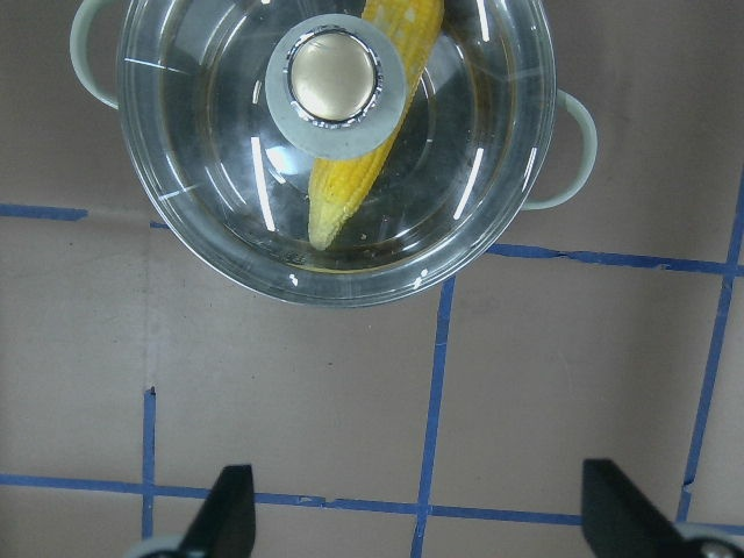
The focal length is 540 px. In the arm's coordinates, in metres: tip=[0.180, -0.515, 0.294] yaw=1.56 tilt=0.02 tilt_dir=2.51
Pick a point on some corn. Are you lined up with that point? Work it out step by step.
Corn: at (409, 22)
Going straight down, the gripper lands at: (385, 314)
Offset right in the image ≈ 0.016 m
Offset up in the image ≈ 0.197 m
Image right, in the arm's axes = (cos(yaw), sin(yaw)) = (cos(1.56), sin(1.56)) = (0.011, 1.000)
Image up, in the arm's axes = (-sin(yaw), cos(yaw)) = (-1.000, 0.011)
Move = offset right × image right + offset up × image up = 0.016 × (0.011, 1.000) + 0.197 × (-1.000, 0.011) = (-0.197, 0.018) m
Target = tip + move = (0.180, -0.515) + (-0.197, 0.018) = (-0.017, -0.497) m
Distance to move = √((-0.197)² + 0.018²) = 0.198 m
Lined up (within 0.02 m)? 0.198 ≥ 0.02, so no
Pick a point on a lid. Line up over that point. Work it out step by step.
Lid: at (251, 99)
Going straight down, the gripper lands at: (385, 314)
Offset right in the image ≈ -0.095 m
Offset up in the image ≈ 0.168 m
Image right, in the arm's axes = (cos(yaw), sin(yaw)) = (cos(1.56), sin(1.56)) = (0.011, 1.000)
Image up, in the arm's axes = (-sin(yaw), cos(yaw)) = (-1.000, 0.011)
Move = offset right × image right + offset up × image up = -0.095 × (0.011, 1.000) + 0.168 × (-1.000, 0.011) = (-0.169, -0.093) m
Target = tip + move = (0.180, -0.515) + (-0.169, -0.093) = (0.011, -0.608) m
Distance to move = √((-0.169)² + (-0.093)²) = 0.193 m
Already lined up (within 0.02 m)? 0.193 ≥ 0.02, so no
